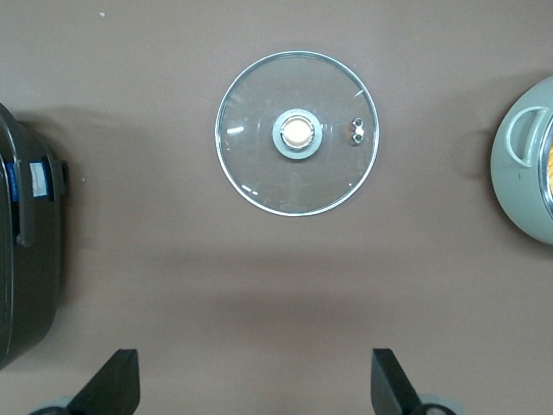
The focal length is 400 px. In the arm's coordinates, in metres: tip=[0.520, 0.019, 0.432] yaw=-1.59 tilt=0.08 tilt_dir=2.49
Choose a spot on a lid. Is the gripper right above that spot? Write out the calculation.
Lid: pixel (296, 132)
Where the gripper would land: (287, 206)
Gap right in the picture: about 0.016 m
Gap up in the picture: about 0.108 m
Picture right, in the arm's axes = (cos(yaw), sin(yaw)) = (cos(-1.59), sin(-1.59)) = (-0.019, -1.000)
Picture up, in the arm's axes = (-sin(yaw), cos(yaw)) = (1.000, -0.019)
Move = gap right * picture right + gap up * picture up = 0.016 * (-0.019, -1.000) + 0.108 * (1.000, -0.019) = (0.108, -0.018) m
Target = tip + move = (0.520, 0.019) + (0.108, -0.018) = (0.628, 0.001) m
Length of the move = sqrt(0.108^2 + (-0.018)^2) = 0.109 m
Lined up (within 0.02 m)? 0.109 >= 0.02, so no
